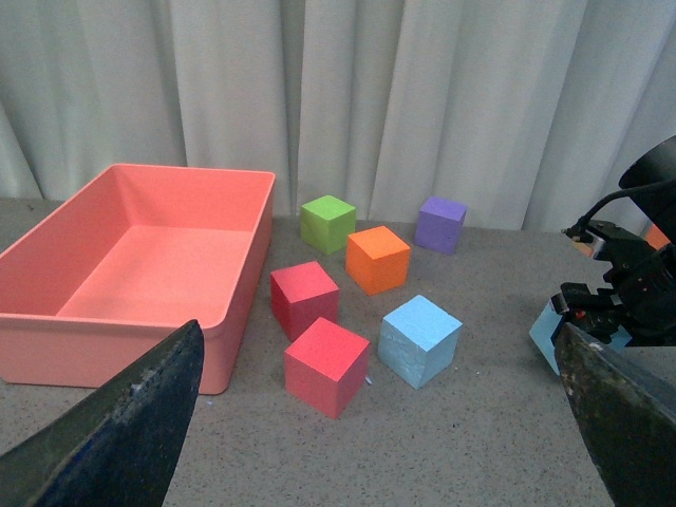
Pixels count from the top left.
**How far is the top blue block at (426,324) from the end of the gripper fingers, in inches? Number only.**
13.3

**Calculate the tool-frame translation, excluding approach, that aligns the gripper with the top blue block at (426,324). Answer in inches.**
right: 3.1, down: 8.0

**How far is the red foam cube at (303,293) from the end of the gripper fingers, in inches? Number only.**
14.2

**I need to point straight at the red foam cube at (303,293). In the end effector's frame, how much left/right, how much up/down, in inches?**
left: 1.8, down: 7.6

